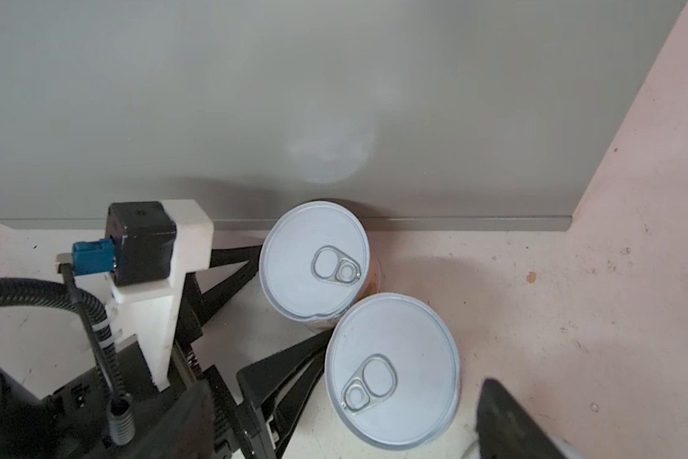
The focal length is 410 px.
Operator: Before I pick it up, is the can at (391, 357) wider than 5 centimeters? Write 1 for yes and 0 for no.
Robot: 1
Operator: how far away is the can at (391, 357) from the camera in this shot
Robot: Roughly 22.9 centimeters from the viewpoint.
